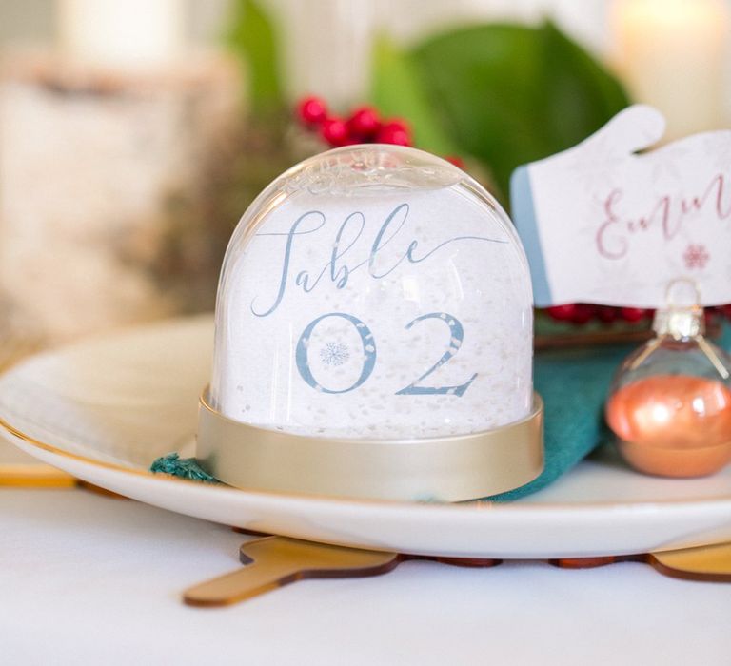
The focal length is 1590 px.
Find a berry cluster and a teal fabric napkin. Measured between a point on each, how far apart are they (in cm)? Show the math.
Berry cluster: pixel (352, 125), depth ≈ 51.5 cm
Teal fabric napkin: pixel (570, 408), depth ≈ 46.9 cm
Difference in the image plane ≈ 11.0 cm
Depth difference = 51.5 - 46.9 = 4.6 cm
Distance = √(difference in the image plane² + depth difference²) = √(11.0² + 4.6²) = 11.9 cm
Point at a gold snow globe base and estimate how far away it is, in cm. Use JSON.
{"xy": [372, 460], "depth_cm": 39.1}
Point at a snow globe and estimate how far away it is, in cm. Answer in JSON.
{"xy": [374, 335], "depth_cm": 39.6}
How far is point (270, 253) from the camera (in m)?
0.407
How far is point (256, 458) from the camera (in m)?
0.401
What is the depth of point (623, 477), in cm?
45.6
